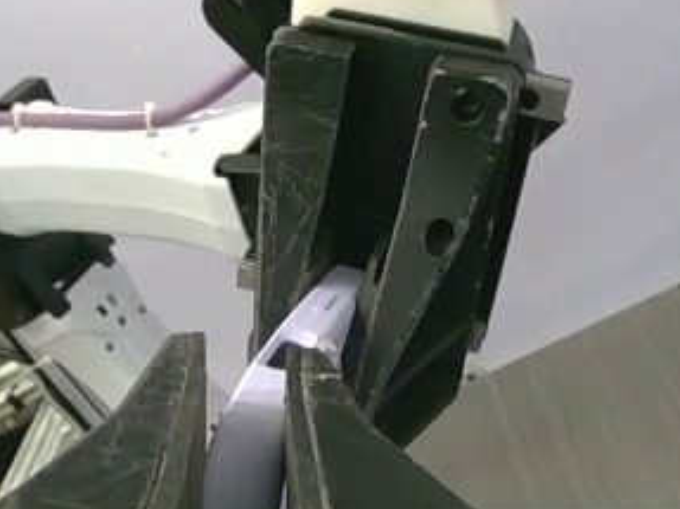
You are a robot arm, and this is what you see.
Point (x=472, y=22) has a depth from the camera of 25 cm.
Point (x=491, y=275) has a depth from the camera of 27 cm.
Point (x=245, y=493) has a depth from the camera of 14 cm.
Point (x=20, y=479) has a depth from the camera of 123 cm.
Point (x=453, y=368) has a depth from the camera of 27 cm.
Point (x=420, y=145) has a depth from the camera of 23 cm.
